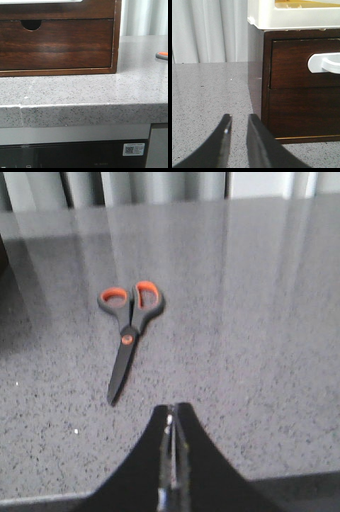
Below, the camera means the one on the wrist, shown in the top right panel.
gripper lateral delta to the white handle seen at (331, 63): Right by 13.1cm
gripper lateral delta to the drawer seen at (310, 112): Right by 12.3cm
gripper advance to level with the drawer seen at (310, 112): 15.9cm
